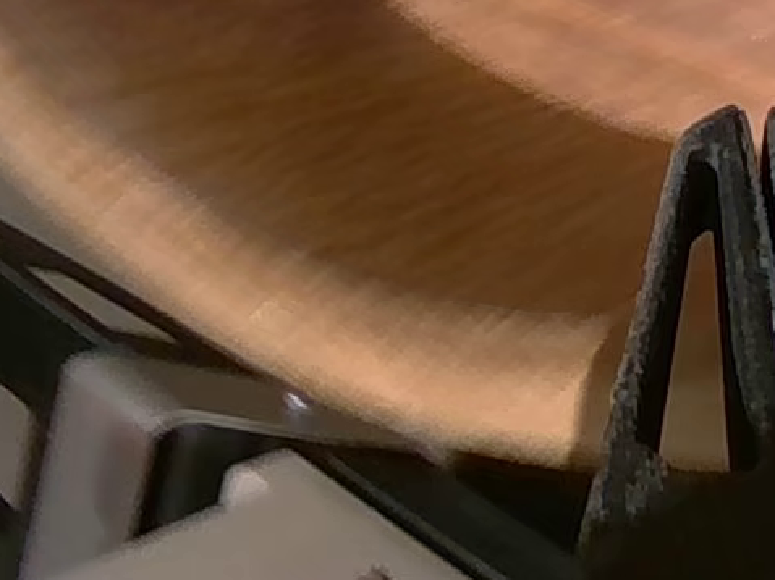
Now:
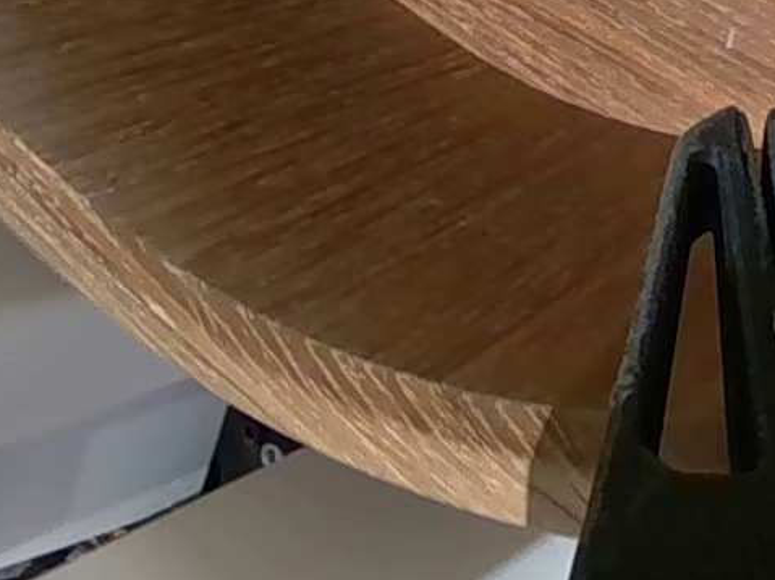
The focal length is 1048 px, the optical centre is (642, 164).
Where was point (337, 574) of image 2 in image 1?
out of view
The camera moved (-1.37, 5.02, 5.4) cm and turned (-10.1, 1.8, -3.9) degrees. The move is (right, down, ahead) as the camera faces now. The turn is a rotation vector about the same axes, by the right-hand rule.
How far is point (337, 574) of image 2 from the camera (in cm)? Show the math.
In image 1: out of view, so can't triangulate
Depth ≈ 17.8 cm
